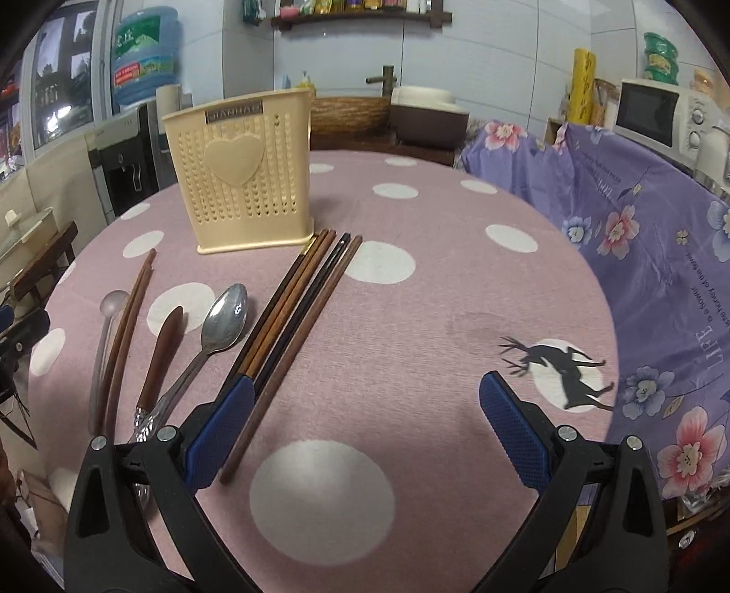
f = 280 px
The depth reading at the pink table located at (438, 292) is 231 millimeters.
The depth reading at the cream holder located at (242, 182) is 229 millimeters.
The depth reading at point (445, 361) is 177 millimeters.
